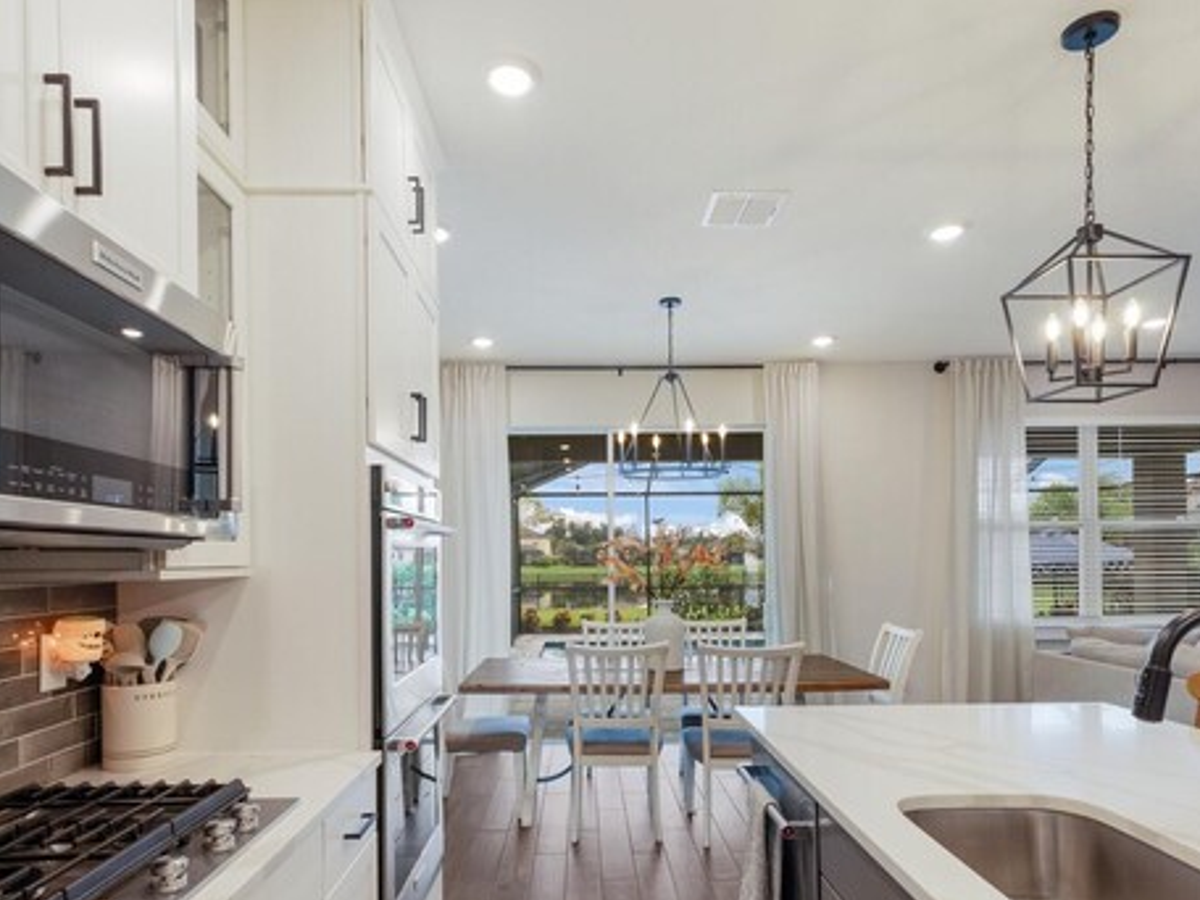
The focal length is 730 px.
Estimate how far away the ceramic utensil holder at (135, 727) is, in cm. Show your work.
Edge pixels: (122, 684), (122, 772)
Actual span ≈ 18.7 cm
Span in pixels = 772 - 684 = 88 px
Depth = focal length · actual span / span in pixels = 730 · 18.7 / 88 = 155.1 cm
